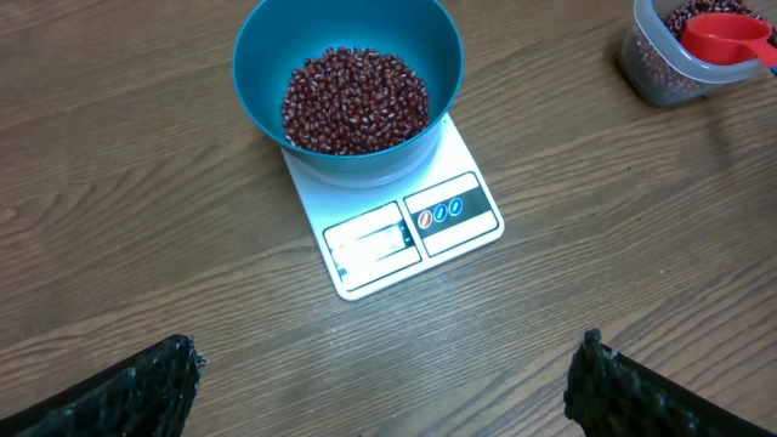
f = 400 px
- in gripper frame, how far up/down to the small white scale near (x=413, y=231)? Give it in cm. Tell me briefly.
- The gripper should go 8.1 cm down.
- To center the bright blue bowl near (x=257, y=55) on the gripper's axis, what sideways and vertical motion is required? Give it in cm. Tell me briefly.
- Shift 10.1 cm to the left and 5.3 cm up.
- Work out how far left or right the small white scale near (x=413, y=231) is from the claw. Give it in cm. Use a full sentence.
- The left-right offset of the small white scale near (x=413, y=231) with respect to the end effector is 2.0 cm to the right.
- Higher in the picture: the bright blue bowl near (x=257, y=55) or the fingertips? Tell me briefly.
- In the picture, the bright blue bowl near (x=257, y=55) appears higher than the fingertips.
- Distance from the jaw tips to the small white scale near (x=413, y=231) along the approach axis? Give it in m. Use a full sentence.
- The axial distance from the jaws to the small white scale near (x=413, y=231) is 0.221 m.
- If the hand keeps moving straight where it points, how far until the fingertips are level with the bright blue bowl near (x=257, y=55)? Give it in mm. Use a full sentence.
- Only counting the approach direction, the bright blue bowl near (x=257, y=55) is forward of the fingertip plane by 256 mm.
